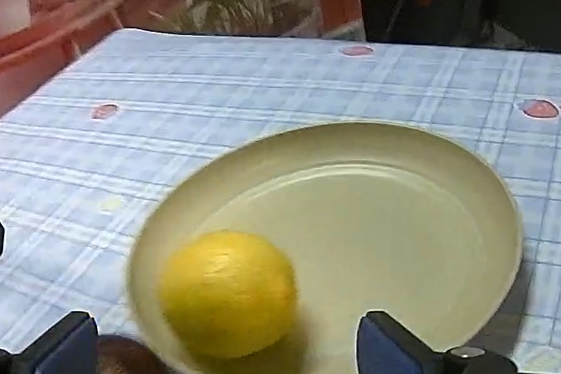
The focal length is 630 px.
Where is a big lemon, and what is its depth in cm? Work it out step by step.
Pixel: (226, 287)
Endpoints: (159, 294), (296, 294)
Span in pixels = 296 - 159 = 137 px
Physical span ≈ 5.9 cm
Depth = focal length · physical span / span in pixels = 630 · 5.9 / 137 = 27.1 cm
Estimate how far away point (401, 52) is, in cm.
51.1
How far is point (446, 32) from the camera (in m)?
1.247
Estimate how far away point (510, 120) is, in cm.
38.7
